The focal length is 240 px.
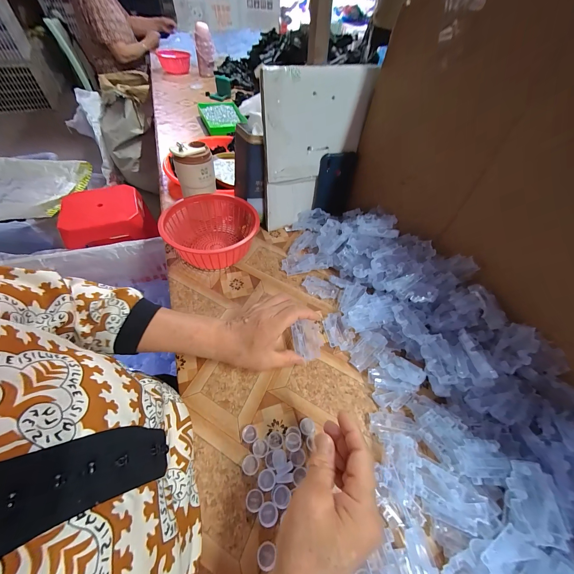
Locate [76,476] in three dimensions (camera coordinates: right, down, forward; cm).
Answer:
(-13.8, 12.4, 15.9)

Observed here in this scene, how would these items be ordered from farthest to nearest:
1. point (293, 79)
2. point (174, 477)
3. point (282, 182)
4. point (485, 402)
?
point (282, 182) > point (293, 79) > point (485, 402) > point (174, 477)

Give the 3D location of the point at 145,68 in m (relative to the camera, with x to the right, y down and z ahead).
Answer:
(-0.997, -1.533, 1.713)

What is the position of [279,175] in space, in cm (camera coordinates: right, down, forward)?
(-1.6, -22.4, 48.9)

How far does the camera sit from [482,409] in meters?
0.31

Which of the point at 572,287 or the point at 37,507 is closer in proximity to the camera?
the point at 37,507

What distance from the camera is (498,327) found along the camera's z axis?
0.34 m

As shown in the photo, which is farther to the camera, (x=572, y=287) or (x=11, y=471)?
(x=572, y=287)

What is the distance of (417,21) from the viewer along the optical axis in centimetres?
33.8

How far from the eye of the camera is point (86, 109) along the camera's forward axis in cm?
158.8

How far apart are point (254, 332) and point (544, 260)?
632mm

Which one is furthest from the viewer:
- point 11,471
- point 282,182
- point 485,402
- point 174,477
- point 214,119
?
point 214,119

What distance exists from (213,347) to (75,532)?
0.661 ft

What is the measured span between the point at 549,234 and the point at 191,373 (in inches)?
28.79

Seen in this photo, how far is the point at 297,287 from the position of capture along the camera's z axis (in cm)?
48.4

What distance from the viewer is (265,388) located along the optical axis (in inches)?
14.14

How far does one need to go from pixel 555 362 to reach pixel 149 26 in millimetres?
2844

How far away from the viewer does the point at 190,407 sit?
33.6 centimetres

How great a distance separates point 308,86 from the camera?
401 mm

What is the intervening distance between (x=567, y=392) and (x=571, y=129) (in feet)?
1.35

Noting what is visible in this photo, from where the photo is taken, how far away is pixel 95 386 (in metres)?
0.20

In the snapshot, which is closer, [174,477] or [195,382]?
[174,477]

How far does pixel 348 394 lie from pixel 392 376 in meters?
0.07
